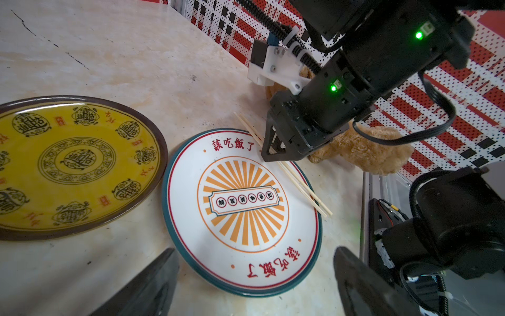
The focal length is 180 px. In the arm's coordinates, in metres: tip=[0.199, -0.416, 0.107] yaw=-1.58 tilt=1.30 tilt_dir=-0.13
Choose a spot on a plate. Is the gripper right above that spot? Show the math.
Plate: at (242, 221)
Spot straight below the gripper: (217, 289)
Gap right in the image ≈ 0.023 m
Gap up in the image ≈ 0.066 m
Image right, in the arm's axes = (cos(yaw), sin(yaw)) = (cos(-1.58), sin(-1.58)) = (-0.009, -1.000)
Image up, in the arm's axes = (-sin(yaw), cos(yaw)) = (1.000, -0.009)
Move = gap right × image right + gap up × image up = 0.023 × (-0.009, -1.000) + 0.066 × (1.000, -0.009) = (0.066, -0.024) m
Target = tip + move = (0.199, -0.416) + (0.066, -0.024) = (0.265, -0.440) m
Distance to move = √(0.066² + (-0.024)²) = 0.070 m
Lined up (within 0.02 m)? 0.070 ≥ 0.02, so no
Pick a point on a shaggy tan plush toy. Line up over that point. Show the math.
Shaggy tan plush toy: at (379, 159)
Spot straight below the gripper: (217, 289)
Gap right in the image ≈ 0.199 m
Gap up in the image ≈ 0.151 m
Image right, in the arm's axes = (cos(yaw), sin(yaw)) = (cos(-1.58), sin(-1.58)) = (-0.009, -1.000)
Image up, in the arm's axes = (-sin(yaw), cos(yaw)) = (1.000, -0.009)
Move = gap right × image right + gap up × image up = 0.199 × (-0.009, -1.000) + 0.151 × (1.000, -0.009) = (0.149, -0.200) m
Target = tip + move = (0.199, -0.416) + (0.149, -0.200) = (0.348, -0.616) m
Distance to move = √(0.149² + (-0.200)²) = 0.249 m
Lined up already (within 0.02 m)? 0.249 ≥ 0.02, so no
